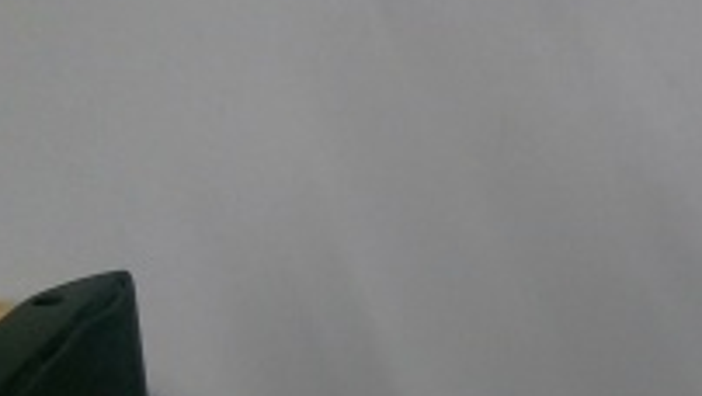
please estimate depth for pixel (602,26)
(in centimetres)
approximately 24.4 cm
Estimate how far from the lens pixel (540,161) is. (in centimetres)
approximately 22.5 cm
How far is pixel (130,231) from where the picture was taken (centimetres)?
approximately 21.5 cm
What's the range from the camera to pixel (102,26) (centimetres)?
approximately 24.0 cm
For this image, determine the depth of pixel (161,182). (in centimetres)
approximately 22.1 cm
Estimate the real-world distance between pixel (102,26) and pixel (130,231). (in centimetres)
approximately 6.8 cm
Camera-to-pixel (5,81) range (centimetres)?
approximately 23.2 cm
